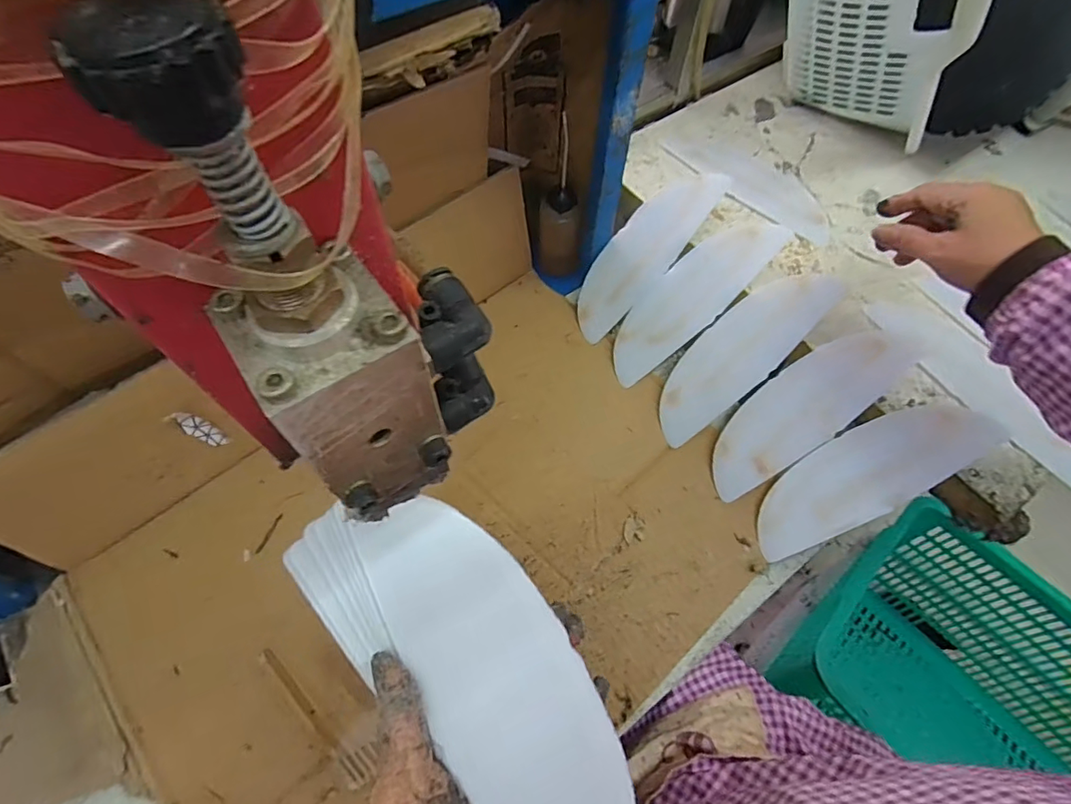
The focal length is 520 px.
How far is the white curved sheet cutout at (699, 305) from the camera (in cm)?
54.0
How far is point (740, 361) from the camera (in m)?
0.51
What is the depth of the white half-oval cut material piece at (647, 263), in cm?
57.2
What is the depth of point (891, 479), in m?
0.46
